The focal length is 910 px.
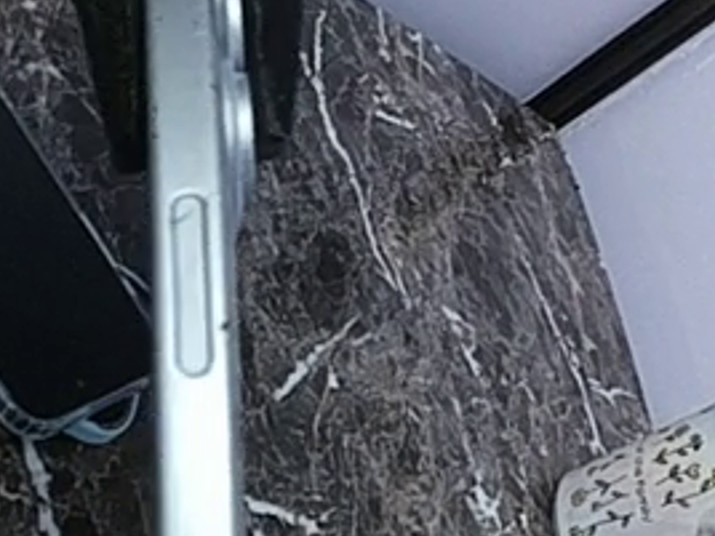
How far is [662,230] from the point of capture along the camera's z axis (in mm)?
761

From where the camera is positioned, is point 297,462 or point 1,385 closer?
point 1,385

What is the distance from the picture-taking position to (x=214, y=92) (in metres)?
0.09

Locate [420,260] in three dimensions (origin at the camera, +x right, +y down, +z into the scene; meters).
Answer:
(0.036, -0.005, 0.534)

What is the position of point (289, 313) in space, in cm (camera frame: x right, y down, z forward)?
(-3.2, 2.1, 42.5)

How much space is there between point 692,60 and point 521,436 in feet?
1.47

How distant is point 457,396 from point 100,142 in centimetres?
23.1

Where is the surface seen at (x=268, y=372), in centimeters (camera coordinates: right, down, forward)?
(-3.9, 4.5, 39.6)

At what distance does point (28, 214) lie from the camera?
0.31m

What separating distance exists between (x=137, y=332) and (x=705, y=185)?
57.3 centimetres

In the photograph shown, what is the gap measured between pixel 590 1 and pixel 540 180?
18.9 centimetres

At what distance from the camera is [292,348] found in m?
0.41

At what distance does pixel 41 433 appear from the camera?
0.895ft

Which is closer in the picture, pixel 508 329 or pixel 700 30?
pixel 508 329

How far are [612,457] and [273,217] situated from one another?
0.23m

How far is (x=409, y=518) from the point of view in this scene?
413 mm

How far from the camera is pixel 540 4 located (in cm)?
78.6

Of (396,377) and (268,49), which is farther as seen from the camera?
(396,377)

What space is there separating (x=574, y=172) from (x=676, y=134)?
0.361 ft

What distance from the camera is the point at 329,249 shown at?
47.5 centimetres

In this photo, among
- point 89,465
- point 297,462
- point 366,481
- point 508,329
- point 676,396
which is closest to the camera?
point 89,465

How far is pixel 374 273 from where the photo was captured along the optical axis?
1.620 feet

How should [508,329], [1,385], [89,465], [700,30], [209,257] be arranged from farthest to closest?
[700,30]
[508,329]
[89,465]
[1,385]
[209,257]
